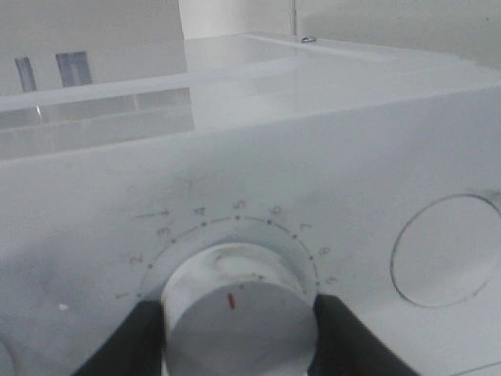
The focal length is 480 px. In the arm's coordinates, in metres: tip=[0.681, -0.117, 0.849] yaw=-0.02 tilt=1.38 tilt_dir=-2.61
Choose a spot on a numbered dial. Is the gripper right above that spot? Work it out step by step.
Numbered dial: pixel (241, 348)
Spot straight below the gripper: (230, 338)
Error right in the picture ≈ 0.008 m
Error up in the picture ≈ 0.011 m (measured parallel to the ground, though from here the point appears below the landing spot)
Picture right, in the arm's axes = (cos(yaw), sin(yaw)) = (cos(-0.02), sin(-0.02)) = (1.000, -0.020)
Picture up, in the arm's axes = (-sin(yaw), cos(yaw)) = (0.020, 1.000)
Move = error right · picture right + error up · picture up = 0.008 · (1.000, -0.020) + 0.011 · (0.020, 1.000) = (0.008, 0.011) m
New position = tip + move = (0.681, -0.117) + (0.008, 0.011) = (0.689, -0.106) m
Length of the move = √(0.008² + 0.011²) = 0.014 m
Lined up (within 0.02 m)? 0.014 < 0.02, so yes
